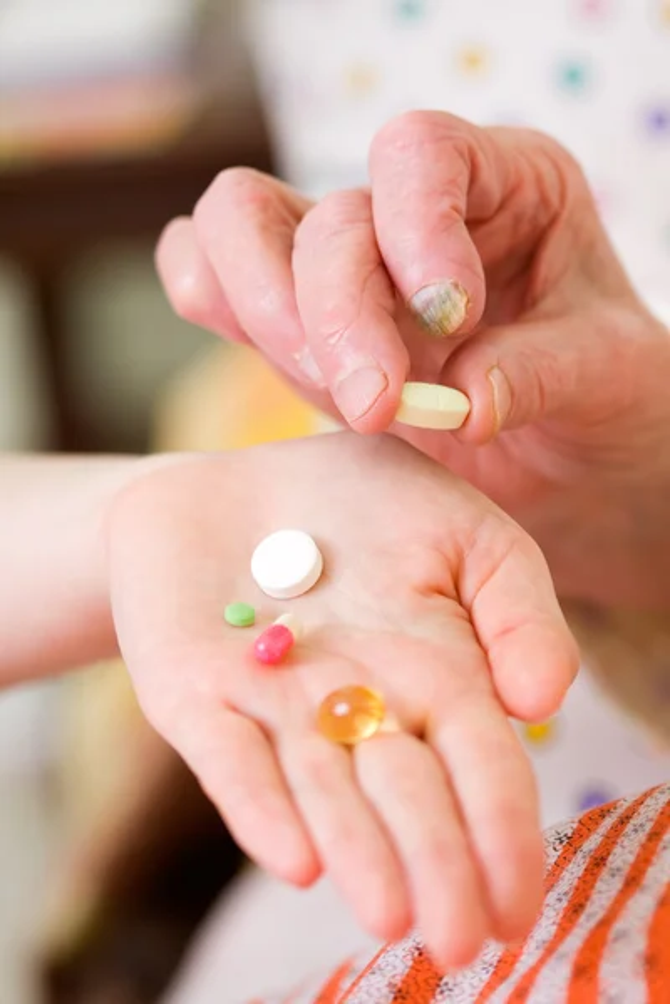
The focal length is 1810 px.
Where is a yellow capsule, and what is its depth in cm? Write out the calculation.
Location: (350, 715)
Opposite edges: (319, 728), (382, 701)
Apparent size = sqrt((382 - 319)^2 + (728 - 701)^2) = 69 px
Actual size ≈ 1.2 cm
Depth = focal length * actual size / apparent size = 1810 * 1.2 / 69 = 31.5 cm
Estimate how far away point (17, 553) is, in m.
0.443
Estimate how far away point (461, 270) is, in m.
0.360
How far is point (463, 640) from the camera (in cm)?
32.3
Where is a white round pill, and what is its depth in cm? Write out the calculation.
Location: (287, 564)
Opposite edges: (255, 581), (317, 548)
Apparent size = sqrt((317 - 255)^2 + (581 - 548)^2) = 70 px
Actual size ≈ 1.3 cm
Depth = focal length * actual size / apparent size = 1810 * 1.3 / 70 = 33.6 cm
